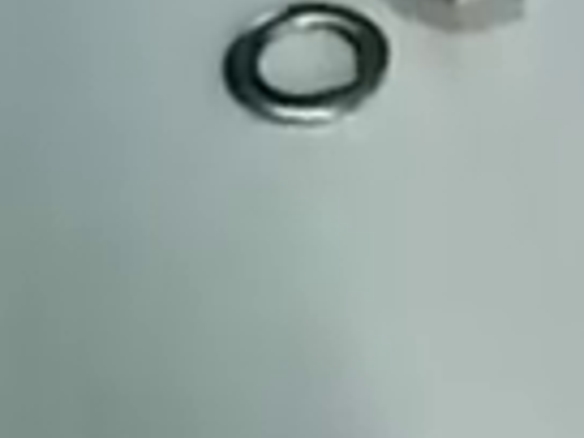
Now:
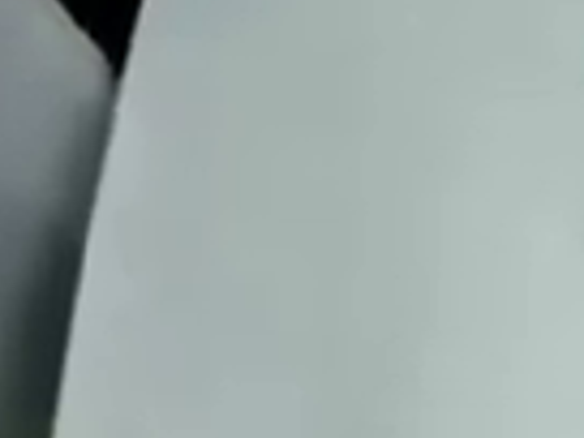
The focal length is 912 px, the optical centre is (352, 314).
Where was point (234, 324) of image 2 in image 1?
out of view
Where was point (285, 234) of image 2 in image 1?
out of view
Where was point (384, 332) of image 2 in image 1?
out of view
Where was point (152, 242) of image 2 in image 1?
out of view
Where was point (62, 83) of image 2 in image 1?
out of view
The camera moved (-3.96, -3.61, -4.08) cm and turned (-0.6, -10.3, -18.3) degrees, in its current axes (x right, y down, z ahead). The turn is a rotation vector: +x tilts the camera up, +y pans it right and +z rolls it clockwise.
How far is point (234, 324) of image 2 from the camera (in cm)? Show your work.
Same point in image 1: out of view, so can't triangulate
Depth by eye ≈ 22.6 cm
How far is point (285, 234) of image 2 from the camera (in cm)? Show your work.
Same point in image 1: out of view, so can't triangulate
Depth by eye ≈ 23.9 cm
